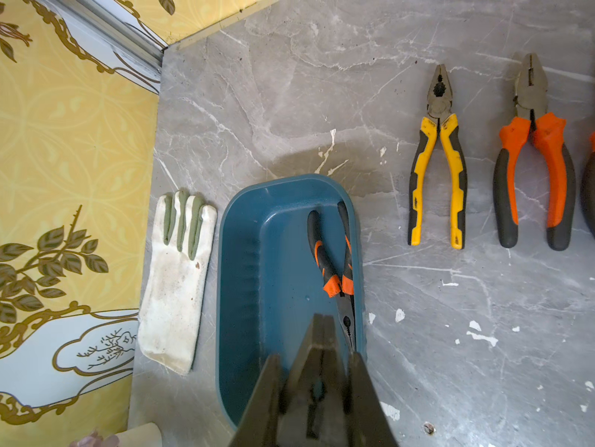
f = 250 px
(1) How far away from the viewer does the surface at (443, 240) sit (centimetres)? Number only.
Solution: 24.5
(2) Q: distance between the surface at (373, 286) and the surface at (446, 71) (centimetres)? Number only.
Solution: 22.0
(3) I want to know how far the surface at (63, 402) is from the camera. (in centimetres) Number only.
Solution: 42.5
